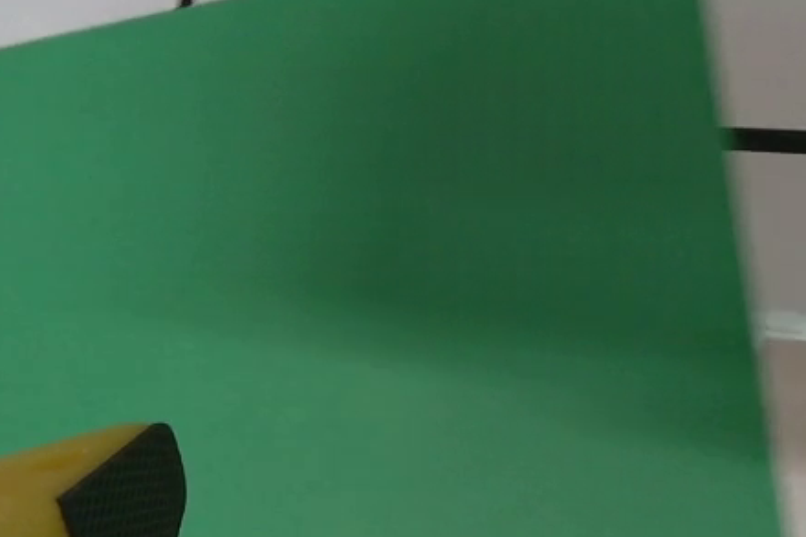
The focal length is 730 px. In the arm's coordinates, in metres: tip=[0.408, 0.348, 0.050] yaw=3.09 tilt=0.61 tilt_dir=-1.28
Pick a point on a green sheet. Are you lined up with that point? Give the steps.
Green sheet: pixel (361, 314)
Going straight down, the gripper lands at: (548, 406)
Offset right in the image: about -0.035 m
Offset up in the image: about 0.016 m
Image right, in the arm's axes = (cos(yaw), sin(yaw)) = (cos(3.09), sin(3.09)) = (-0.999, 0.052)
Image up, in the arm's axes = (-sin(yaw), cos(yaw)) = (-0.052, -0.999)
Move = offset right * image right + offset up * image up = -0.035 * (-0.999, 0.052) + 0.016 * (-0.052, -0.999) = (0.034, -0.018) m
Goal = tip + move = (0.408, 0.348) + (0.034, -0.018) = (0.442, 0.330) m
Distance to move = sqrt(0.034^2 + (-0.018)^2) = 0.038 m
Lined up (within 0.02 m)? 0.038 >= 0.02, so no
